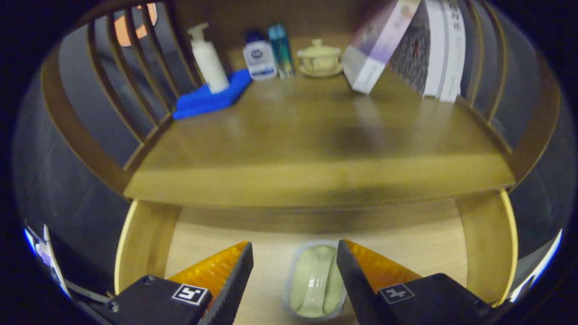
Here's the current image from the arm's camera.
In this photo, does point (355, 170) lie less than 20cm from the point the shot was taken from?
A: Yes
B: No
A
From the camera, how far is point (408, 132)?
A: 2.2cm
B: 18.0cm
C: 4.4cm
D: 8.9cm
B
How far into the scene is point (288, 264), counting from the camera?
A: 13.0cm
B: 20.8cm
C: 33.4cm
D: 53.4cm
B
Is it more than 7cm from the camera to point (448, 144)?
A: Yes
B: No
A
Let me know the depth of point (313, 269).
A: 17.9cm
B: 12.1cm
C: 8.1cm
A
